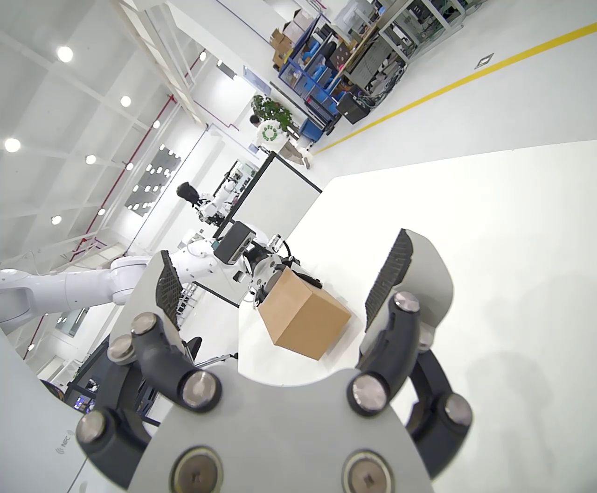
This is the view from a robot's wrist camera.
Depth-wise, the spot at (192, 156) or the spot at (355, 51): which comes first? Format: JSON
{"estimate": "spot at (355, 51)"}
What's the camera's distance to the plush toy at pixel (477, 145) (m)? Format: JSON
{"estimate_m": null}
